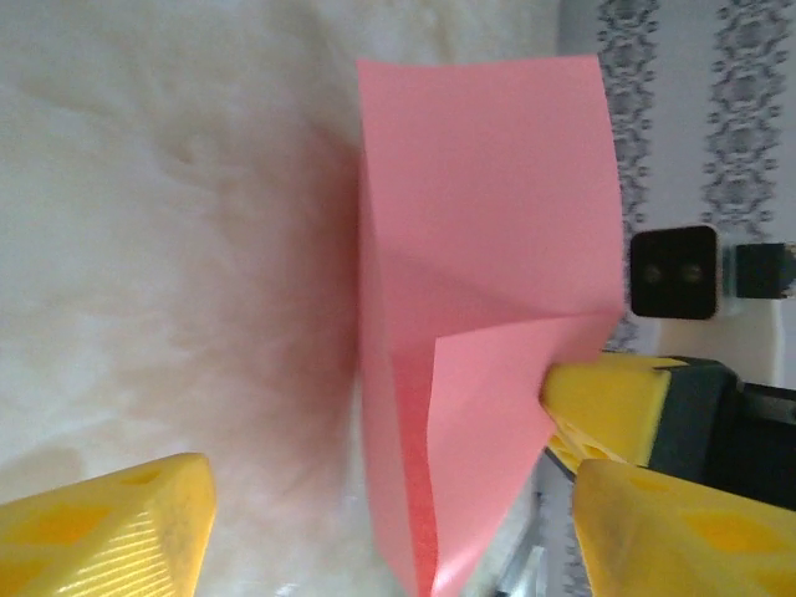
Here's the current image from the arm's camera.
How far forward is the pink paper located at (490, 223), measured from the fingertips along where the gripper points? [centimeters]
About 10.0 cm along the axis.

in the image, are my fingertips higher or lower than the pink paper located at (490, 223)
In the image, the fingertips appear lower than the pink paper located at (490, 223).

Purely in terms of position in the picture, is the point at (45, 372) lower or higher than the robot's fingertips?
The point at (45, 372) is higher in the picture.

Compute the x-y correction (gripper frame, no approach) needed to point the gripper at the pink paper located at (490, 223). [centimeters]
The sideways and vertical offset from the gripper's axis to the pink paper located at (490, 223) is 3.4 cm right and 2.1 cm up.

